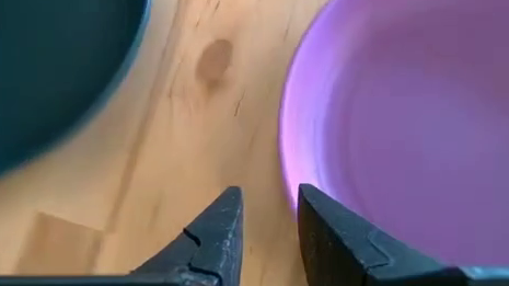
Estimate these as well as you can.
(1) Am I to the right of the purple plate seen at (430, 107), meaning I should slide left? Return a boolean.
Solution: false
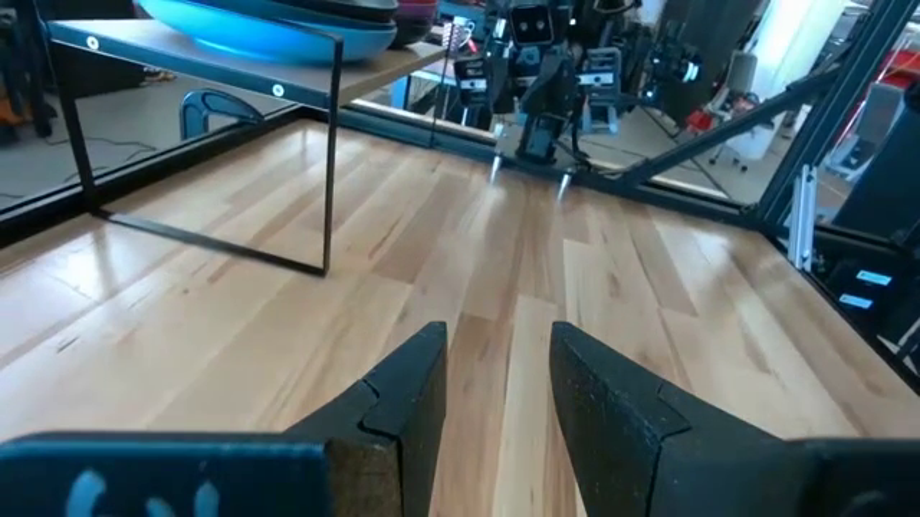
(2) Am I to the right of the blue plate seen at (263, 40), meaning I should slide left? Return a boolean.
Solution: true
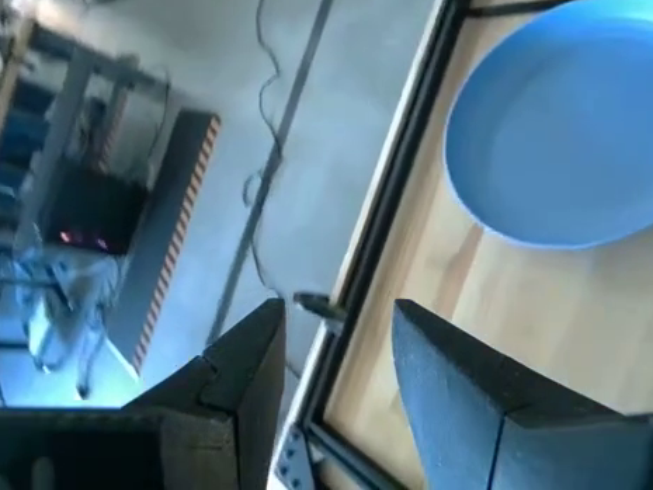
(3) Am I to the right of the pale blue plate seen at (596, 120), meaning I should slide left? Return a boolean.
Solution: false
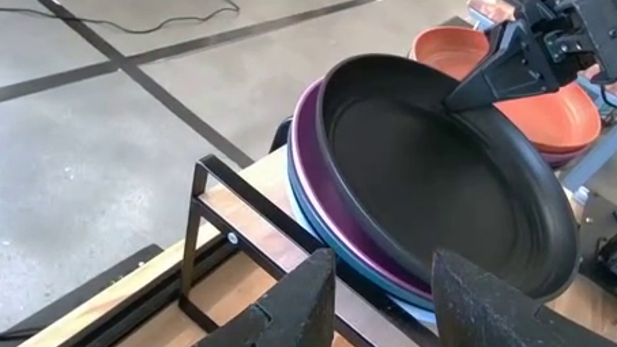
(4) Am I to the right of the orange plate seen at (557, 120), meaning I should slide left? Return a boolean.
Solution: false
